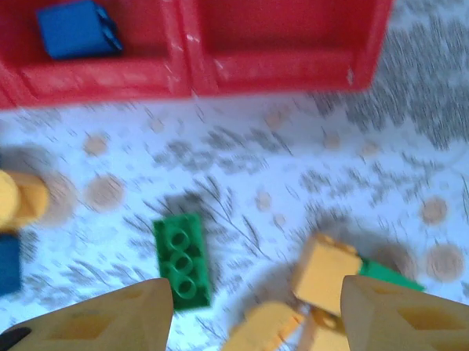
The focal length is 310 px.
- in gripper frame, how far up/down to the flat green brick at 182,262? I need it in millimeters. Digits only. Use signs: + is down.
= 69
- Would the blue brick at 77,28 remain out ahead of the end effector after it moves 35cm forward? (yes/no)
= No.
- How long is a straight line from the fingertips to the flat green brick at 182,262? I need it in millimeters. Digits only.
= 126
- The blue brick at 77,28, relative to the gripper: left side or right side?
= left
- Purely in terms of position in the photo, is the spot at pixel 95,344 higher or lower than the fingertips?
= Lower.
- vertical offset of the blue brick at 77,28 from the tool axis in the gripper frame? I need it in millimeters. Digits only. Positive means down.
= -76
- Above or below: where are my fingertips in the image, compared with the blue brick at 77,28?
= Below.
